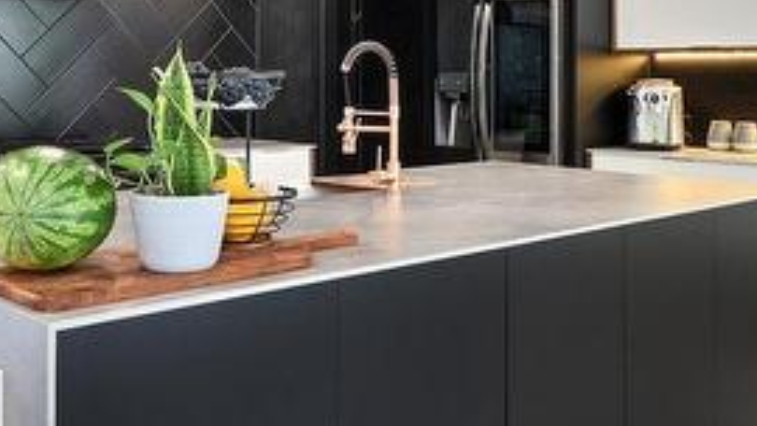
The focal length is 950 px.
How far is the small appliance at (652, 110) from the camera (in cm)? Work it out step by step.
Endpoints: (655, 78), (655, 149)
Real span ~ 34.2 cm
Span in pixels = 149 - 78 = 71 px
Distance = focal length * real span / span in pixels = 950 * 34.2 / 71 = 457.6 cm
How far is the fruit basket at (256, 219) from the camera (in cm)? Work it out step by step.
Endpoints: (227, 211), (293, 211)
Real span ~ 11.6 cm
Span in pixels = 293 - 227 = 66 px
Distance = focal length * real span / span in pixels = 950 * 11.6 / 66 = 167.0 cm
